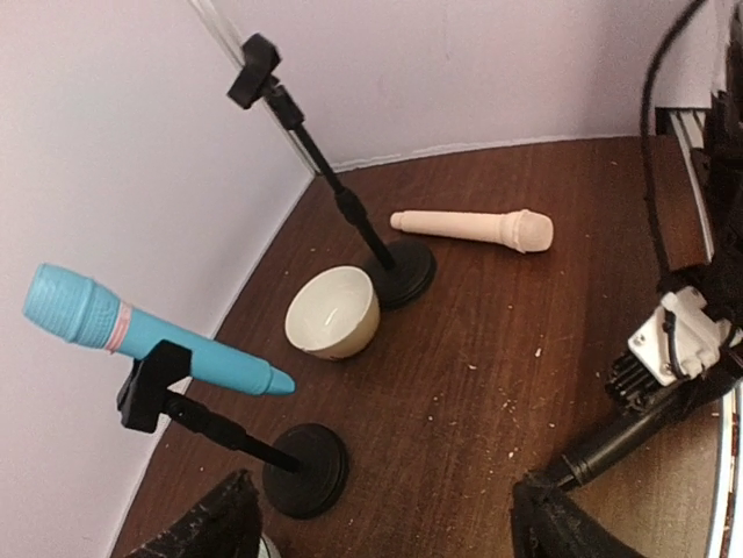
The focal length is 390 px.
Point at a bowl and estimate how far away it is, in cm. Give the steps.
Pixel: (331, 322)
Edges: (301, 349), (370, 280)
Apparent size = √((370 - 301)² + (349 - 280)²) = 98 px
Actual size ≈ 11.2 cm
Distance from the camera = focal length × actual size / apparent size = 390 × 11.2 / 98 = 44.6 cm
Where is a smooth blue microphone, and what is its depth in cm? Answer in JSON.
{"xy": [67, 305], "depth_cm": 17.9}
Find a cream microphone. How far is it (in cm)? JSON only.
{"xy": [525, 231], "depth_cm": 41.2}
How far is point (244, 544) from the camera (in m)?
0.080
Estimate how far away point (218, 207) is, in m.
0.671
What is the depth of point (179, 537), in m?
0.061
